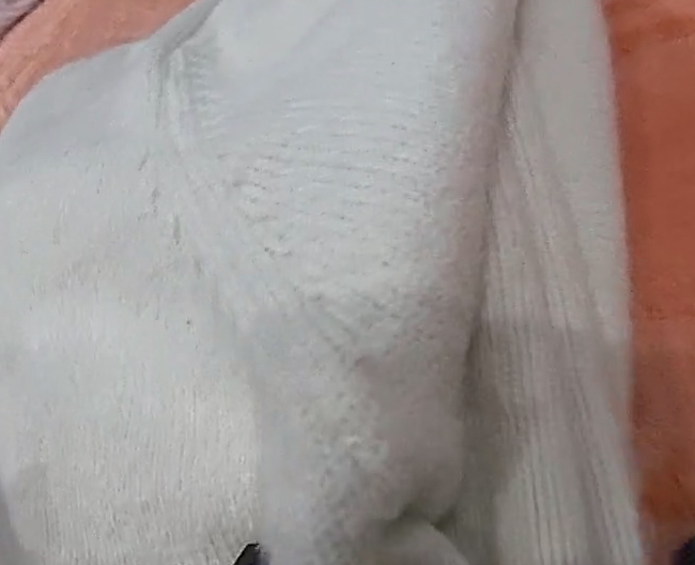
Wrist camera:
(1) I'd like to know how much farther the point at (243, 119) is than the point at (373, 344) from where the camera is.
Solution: 48mm
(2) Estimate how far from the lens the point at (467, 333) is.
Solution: 112mm
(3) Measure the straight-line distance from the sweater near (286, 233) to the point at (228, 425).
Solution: 37mm
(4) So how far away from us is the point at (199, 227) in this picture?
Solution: 143mm
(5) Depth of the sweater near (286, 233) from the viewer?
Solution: 125mm
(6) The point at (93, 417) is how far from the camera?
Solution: 145mm
